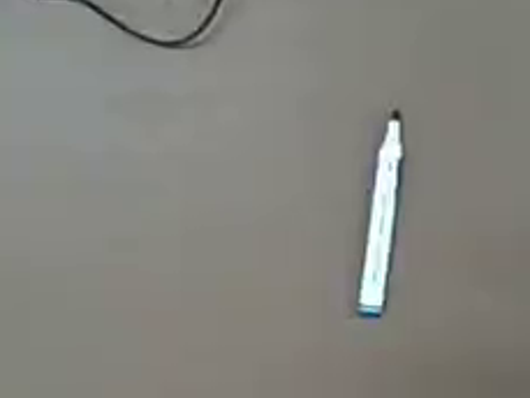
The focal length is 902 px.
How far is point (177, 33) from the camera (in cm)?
59.7
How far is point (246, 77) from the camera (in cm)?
59.8
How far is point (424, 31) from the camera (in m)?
0.585
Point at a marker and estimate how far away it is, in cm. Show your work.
Position in the image: (380, 214)
Edges: (368, 316), (397, 112)
Size in the image = sqrt((397 - 368)^2 + (316 - 112)^2) = 206 px
True size ≈ 13.6 cm
Distance from the camera = focal length * true size / size in the image = 902 * 13.6 / 206 = 59.5 cm
